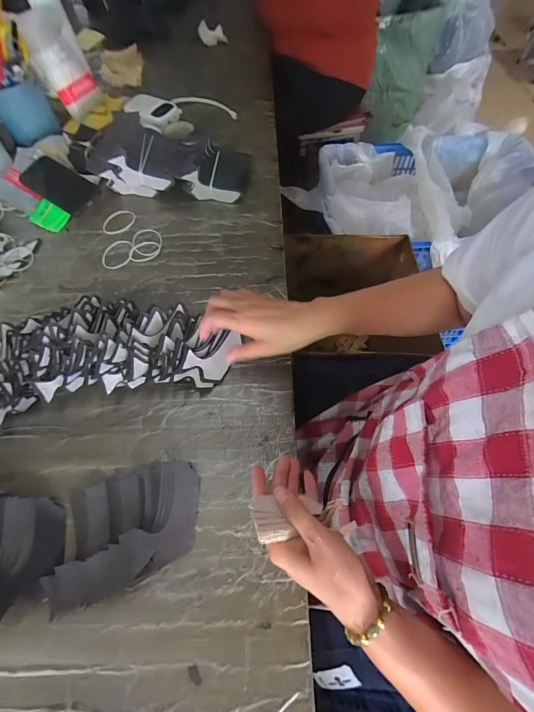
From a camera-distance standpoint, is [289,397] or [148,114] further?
[148,114]

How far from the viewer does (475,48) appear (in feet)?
4.918

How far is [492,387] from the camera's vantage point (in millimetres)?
211

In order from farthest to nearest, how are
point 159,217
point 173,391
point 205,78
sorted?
point 205,78, point 159,217, point 173,391

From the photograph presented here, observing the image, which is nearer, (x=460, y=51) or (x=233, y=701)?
(x=233, y=701)

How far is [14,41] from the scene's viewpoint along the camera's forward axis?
562mm

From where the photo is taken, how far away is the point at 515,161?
3.012 feet

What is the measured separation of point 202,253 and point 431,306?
0.370 meters

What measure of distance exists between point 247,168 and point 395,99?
1.171m

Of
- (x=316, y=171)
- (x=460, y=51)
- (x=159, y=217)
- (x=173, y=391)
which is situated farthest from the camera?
(x=460, y=51)

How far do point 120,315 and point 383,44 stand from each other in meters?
1.418

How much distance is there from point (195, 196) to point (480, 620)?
0.671 m

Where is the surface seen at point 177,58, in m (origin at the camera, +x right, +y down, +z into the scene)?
(-0.226, -0.752, 0.810)

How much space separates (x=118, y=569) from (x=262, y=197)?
0.609 metres

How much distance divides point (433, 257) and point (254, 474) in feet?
2.404

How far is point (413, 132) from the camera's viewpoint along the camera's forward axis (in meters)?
0.926

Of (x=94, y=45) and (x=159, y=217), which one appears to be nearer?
(x=159, y=217)

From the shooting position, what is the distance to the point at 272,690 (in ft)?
0.992

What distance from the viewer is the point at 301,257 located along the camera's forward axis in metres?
0.764

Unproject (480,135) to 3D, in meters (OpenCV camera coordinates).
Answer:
(0.628, -0.647, 0.944)

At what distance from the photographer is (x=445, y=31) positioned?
1.364 meters

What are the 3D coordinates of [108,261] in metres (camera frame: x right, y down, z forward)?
(-0.272, -0.164, 0.553)

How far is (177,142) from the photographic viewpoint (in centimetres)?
58.9
